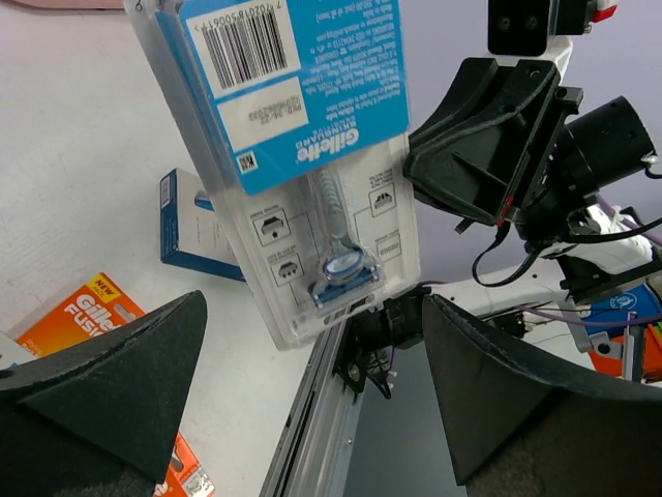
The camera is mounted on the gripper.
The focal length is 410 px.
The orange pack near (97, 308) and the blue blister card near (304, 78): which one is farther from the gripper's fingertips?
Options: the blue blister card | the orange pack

the orange pack

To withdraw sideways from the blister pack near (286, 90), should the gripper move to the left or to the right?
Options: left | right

right

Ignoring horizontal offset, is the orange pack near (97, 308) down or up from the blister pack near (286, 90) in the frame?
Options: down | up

down

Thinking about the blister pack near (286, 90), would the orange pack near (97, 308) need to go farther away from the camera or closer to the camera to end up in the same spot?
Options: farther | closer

closer

